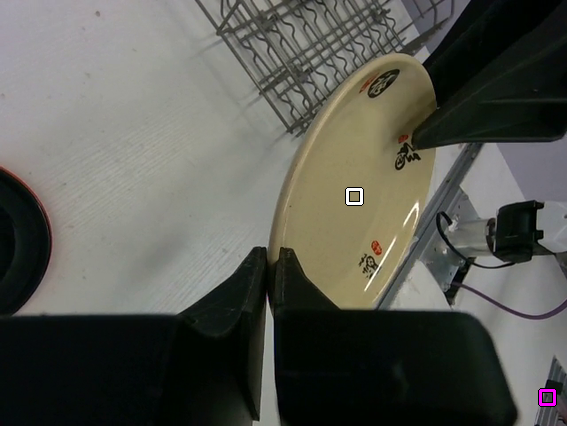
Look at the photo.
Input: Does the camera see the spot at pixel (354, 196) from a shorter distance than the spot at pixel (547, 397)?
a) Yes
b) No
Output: a
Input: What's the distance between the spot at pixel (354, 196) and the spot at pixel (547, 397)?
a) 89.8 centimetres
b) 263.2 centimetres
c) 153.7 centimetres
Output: a
